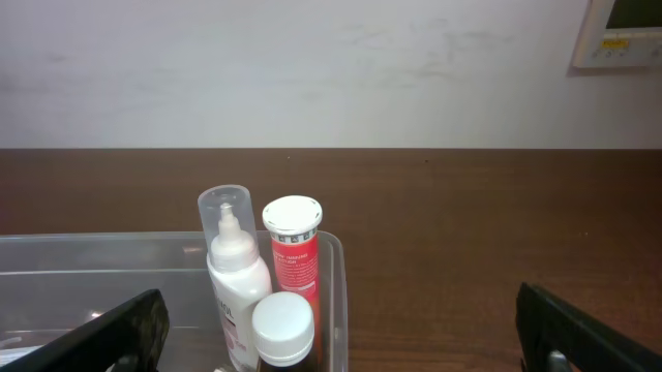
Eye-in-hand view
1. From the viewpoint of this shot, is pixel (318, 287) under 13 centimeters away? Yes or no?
No.
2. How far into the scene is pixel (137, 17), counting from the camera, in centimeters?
55.3
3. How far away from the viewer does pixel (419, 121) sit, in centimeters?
61.4
